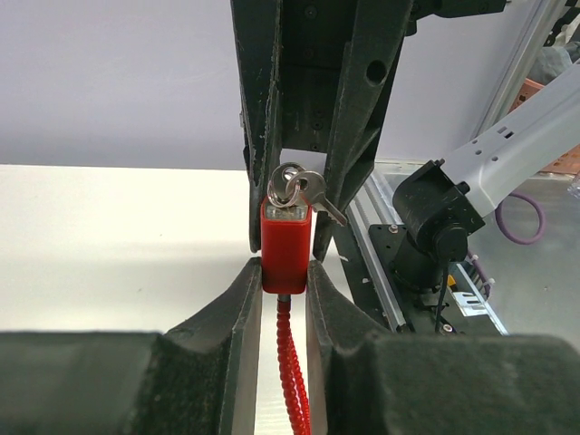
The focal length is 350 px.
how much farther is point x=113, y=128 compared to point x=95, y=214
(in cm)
10.8
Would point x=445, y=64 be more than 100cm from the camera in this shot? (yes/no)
No.
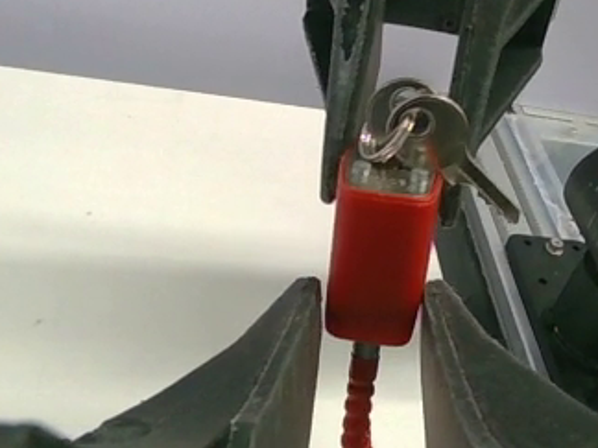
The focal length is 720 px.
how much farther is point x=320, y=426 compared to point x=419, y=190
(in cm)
26.6
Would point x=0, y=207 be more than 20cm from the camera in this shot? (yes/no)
Yes.
